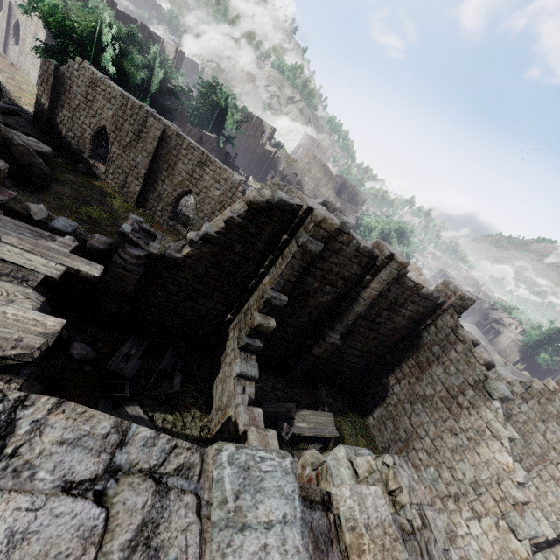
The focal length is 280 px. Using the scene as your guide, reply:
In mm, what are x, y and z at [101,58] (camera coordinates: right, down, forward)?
(-16007, -19842, 25047)

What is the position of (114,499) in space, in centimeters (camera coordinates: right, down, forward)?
(-73, 96, 123)

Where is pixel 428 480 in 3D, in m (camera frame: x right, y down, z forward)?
(6.30, 8.53, 11.89)

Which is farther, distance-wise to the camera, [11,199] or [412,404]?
[412,404]

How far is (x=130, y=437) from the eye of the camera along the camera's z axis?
145cm

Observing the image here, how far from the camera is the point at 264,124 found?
7794 cm

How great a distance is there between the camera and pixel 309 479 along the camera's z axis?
5.41 metres

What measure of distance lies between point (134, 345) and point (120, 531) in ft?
36.0

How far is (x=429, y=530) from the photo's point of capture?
3.72 m

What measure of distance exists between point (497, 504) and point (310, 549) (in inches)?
503

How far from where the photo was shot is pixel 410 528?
136 inches

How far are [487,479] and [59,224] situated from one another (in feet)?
57.9

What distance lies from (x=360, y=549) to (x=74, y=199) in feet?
71.4

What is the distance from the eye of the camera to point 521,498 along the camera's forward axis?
9406 millimetres

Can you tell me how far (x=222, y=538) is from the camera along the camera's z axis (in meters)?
1.46

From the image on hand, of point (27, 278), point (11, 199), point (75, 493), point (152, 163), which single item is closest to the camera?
point (75, 493)

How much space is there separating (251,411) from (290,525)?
7.63m

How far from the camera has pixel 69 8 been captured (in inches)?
915

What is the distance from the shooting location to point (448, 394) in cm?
1253

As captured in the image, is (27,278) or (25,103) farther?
(25,103)

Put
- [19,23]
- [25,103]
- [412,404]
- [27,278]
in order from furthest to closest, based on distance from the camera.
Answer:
[19,23]
[25,103]
[412,404]
[27,278]

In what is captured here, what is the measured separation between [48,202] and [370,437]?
21961 mm

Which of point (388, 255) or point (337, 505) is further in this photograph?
point (388, 255)
